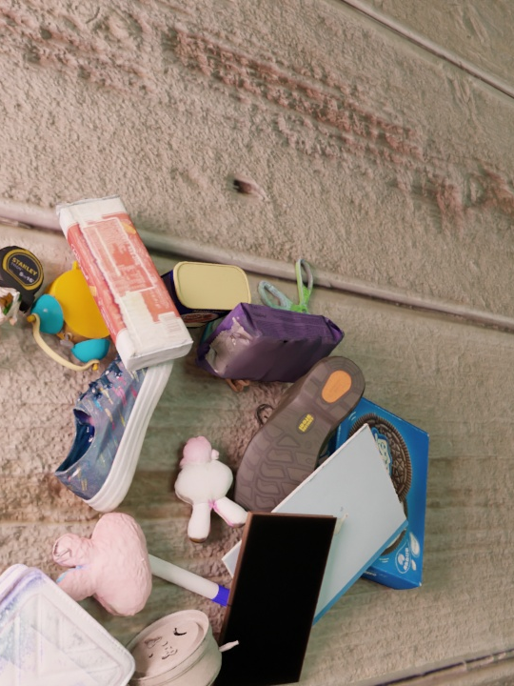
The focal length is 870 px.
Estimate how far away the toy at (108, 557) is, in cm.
91.2
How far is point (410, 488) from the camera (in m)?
1.202
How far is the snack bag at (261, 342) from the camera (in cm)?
111.4
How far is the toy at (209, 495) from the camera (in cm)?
104.0
